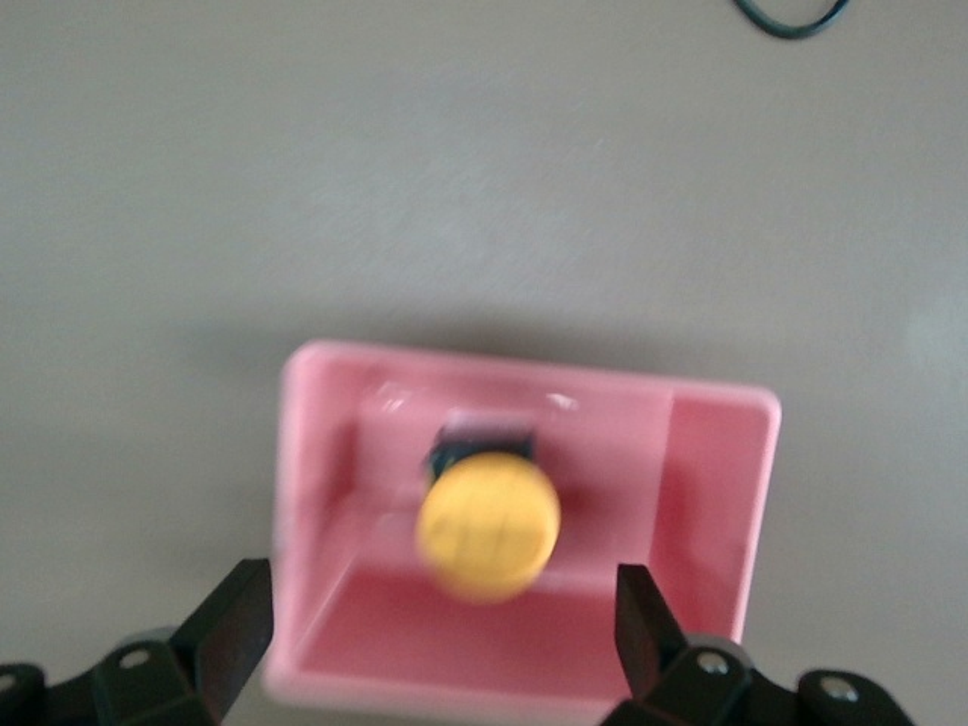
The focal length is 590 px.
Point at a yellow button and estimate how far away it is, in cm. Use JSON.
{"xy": [487, 527], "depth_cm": 16.3}
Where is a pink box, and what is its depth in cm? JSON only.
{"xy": [710, 501], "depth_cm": 21.3}
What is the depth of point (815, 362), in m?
0.243
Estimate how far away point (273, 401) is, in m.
0.240
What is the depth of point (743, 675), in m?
0.101
